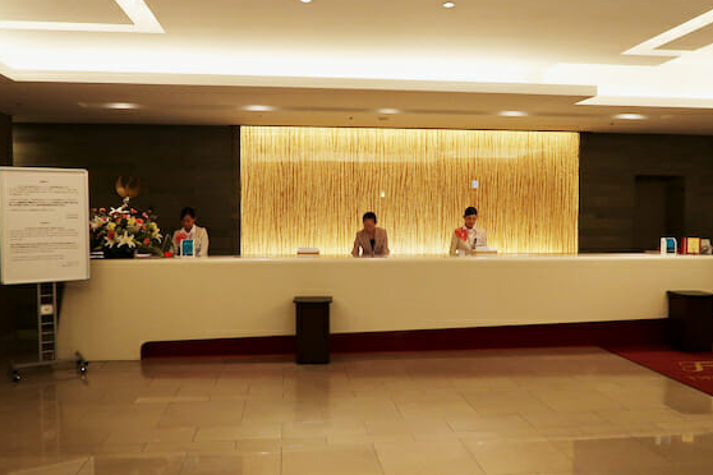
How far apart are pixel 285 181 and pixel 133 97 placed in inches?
124

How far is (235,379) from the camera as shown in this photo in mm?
6049

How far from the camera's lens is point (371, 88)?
265 inches

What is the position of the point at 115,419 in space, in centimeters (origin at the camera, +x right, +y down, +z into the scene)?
(-188, 142, 489)

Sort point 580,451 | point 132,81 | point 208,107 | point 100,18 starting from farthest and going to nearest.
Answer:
point 208,107, point 132,81, point 100,18, point 580,451

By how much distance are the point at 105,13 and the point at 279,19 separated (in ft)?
4.87

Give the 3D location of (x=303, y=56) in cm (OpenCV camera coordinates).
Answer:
(-61, -207, 714)

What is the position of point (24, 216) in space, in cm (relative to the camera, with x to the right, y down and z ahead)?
(-320, -20, 605)

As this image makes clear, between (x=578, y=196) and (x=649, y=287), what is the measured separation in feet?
11.2

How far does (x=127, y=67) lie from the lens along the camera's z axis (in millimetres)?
7169

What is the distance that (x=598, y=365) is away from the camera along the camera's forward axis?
21.7ft

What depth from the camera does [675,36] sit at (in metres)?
6.28

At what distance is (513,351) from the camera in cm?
727

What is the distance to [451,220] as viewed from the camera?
1039cm

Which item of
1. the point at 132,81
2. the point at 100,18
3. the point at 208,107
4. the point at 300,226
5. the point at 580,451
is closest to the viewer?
the point at 580,451

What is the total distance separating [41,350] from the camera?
6.27 m

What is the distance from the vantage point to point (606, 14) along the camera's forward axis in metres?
5.50

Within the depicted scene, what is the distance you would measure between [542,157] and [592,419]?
6.49m

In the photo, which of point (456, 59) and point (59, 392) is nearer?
point (59, 392)

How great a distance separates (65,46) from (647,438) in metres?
6.58

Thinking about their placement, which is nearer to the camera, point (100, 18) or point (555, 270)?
point (100, 18)

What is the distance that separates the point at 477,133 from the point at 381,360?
5.11 metres
